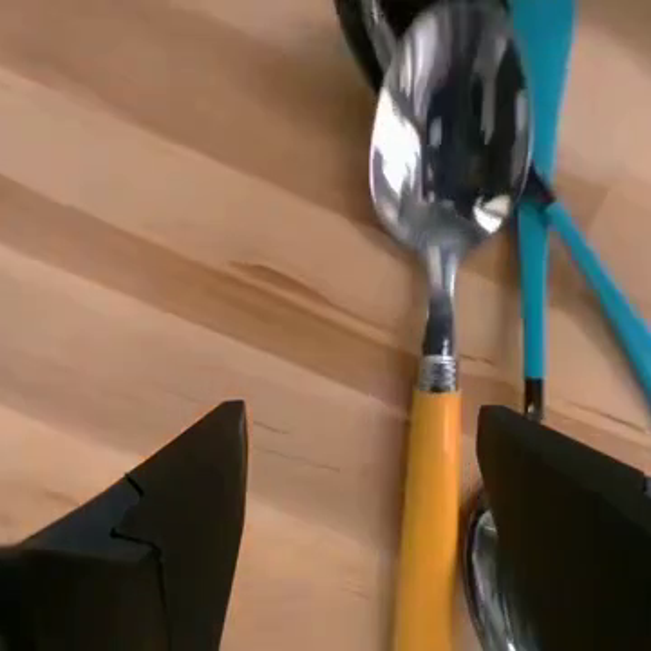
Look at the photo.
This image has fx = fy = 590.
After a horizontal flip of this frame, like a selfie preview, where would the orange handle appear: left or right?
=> left
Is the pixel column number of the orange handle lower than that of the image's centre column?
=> no
